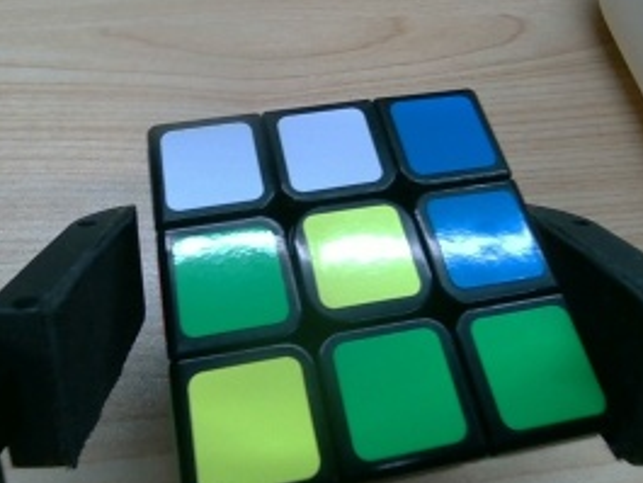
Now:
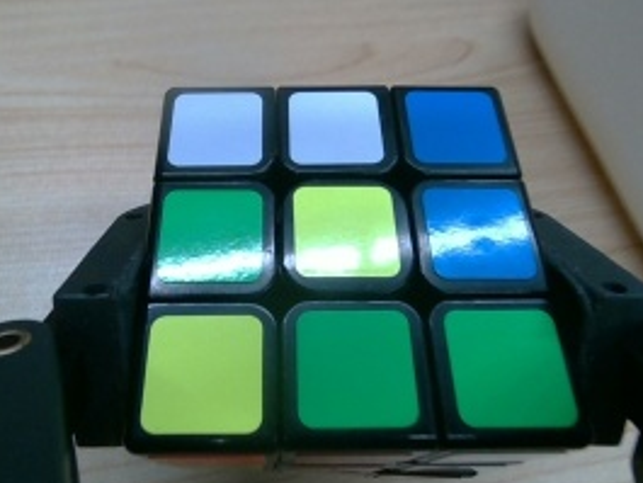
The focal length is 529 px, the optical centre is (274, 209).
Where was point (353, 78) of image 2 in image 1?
[378, 61]
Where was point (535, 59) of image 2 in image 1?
[601, 42]
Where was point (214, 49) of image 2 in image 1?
[218, 19]
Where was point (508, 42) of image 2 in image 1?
[569, 21]
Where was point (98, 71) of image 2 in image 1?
[81, 41]
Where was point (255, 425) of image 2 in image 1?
moved
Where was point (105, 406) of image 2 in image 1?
on the gripper
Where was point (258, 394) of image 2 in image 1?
moved
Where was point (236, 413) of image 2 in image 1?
moved
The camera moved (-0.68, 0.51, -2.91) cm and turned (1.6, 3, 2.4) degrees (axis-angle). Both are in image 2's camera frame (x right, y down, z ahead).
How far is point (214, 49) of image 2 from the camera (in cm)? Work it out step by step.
Match in image 1: (218, 19)
Lens distortion: small
Without the rotation = (218, 19) rotated by (-1.6, -3, -2.4) degrees = (183, 37)
Shift in x = 183 - 214 = -31 px
Pixels from centre = 183 - 274 = -91 px
Depth = (focal length * move right - pixels from centre * move ahead) / shift = (529 * (-0.68) - (-91) * (-2.91)) / (-31) = (-359.72 - 264.81) / (-31) = -624.53 / (-31) = 20.1 cm
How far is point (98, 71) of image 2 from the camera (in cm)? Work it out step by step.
Match in image 1: (81, 41)
Lens distortion: small
Without the rotation = (81, 41) rotated by (-1.6, -3, -2.4) degrees = (44, 63)
Shift in x = 44 - 98 = -54 px
Pixels from centre = 44 - 274 = -230 px
Depth = (focal length * move right - pixels from centre * move ahead) / shift = (529 * (-0.68) - (-230) * (-2.91)) / (-54) = (-359.72 - 669.3) / (-54) = -1029.02 / (-54) = 19.1 cm
